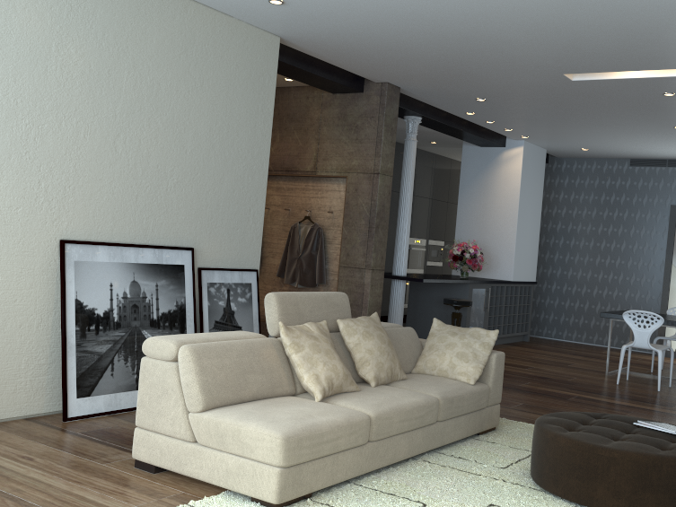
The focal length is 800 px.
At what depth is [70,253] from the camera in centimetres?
525

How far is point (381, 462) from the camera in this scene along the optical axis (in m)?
4.43

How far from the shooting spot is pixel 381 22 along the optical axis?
6094 mm

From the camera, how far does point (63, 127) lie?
5.15 m

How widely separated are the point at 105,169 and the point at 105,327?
1.07 meters

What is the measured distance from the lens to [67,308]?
5.19m

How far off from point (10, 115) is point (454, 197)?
35.2ft

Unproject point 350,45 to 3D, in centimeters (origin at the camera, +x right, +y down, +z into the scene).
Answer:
(11, -182, 688)

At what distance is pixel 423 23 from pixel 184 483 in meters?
3.78

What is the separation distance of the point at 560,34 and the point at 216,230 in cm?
307

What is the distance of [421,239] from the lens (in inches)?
544

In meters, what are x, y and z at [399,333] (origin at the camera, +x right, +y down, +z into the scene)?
(0.44, 0.58, 5.76)

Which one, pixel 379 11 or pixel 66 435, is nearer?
pixel 66 435

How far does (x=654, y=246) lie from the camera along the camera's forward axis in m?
12.1

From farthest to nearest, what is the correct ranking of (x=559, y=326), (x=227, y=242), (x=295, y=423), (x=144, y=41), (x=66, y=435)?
(x=559, y=326), (x=227, y=242), (x=144, y=41), (x=66, y=435), (x=295, y=423)

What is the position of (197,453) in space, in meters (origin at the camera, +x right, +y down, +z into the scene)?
(-0.69, 0.99, 3.99)

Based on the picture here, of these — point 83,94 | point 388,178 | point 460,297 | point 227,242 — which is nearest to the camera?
point 83,94

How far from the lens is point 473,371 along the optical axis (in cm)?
551

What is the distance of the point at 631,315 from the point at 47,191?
6.17 meters

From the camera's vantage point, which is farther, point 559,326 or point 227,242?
point 559,326

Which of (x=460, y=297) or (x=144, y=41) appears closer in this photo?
(x=144, y=41)

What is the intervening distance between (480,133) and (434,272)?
3974 mm

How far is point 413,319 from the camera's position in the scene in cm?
1088
